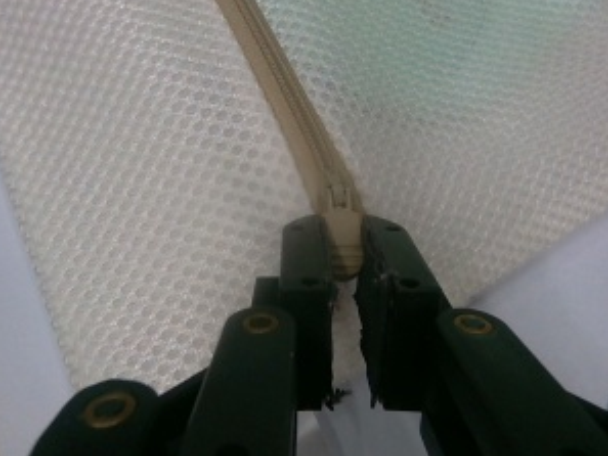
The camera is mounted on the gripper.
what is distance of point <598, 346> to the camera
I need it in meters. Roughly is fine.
approx. 0.14 m
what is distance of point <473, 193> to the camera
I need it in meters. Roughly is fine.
approx. 0.14 m
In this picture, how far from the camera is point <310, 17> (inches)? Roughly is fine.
approx. 6 in
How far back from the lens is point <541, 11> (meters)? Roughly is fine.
approx. 0.17 m
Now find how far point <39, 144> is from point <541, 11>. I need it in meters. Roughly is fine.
approx. 0.18 m
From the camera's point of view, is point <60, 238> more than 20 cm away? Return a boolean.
false
